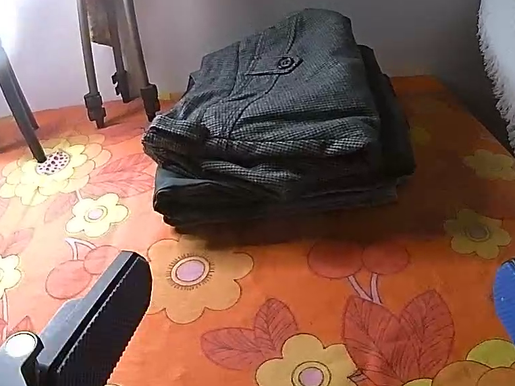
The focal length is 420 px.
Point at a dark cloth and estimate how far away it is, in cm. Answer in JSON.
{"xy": [289, 120], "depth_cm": 37.1}
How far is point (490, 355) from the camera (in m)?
0.253
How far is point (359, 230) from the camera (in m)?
0.375
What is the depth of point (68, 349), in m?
0.063
